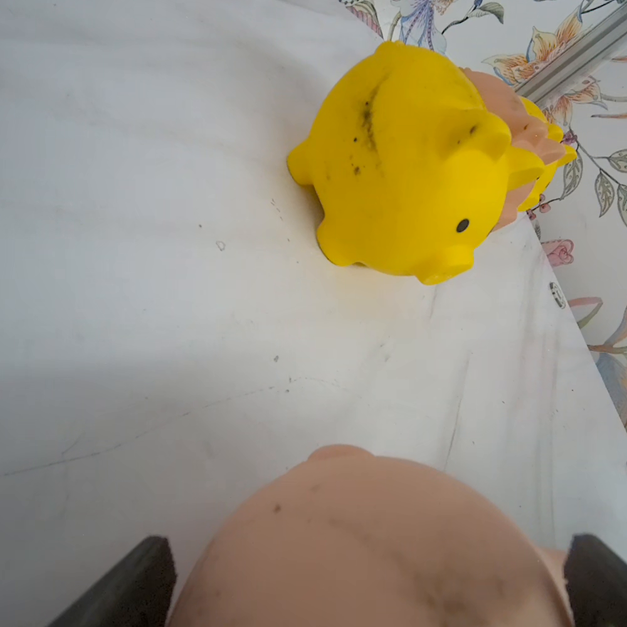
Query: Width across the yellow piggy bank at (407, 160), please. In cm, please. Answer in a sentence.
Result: To fit around the yellow piggy bank at (407, 160), the fingers should spread 10.4 cm.
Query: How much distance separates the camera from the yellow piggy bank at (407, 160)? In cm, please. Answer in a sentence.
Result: The distance between the lens and the yellow piggy bank at (407, 160) is 18.9 cm.
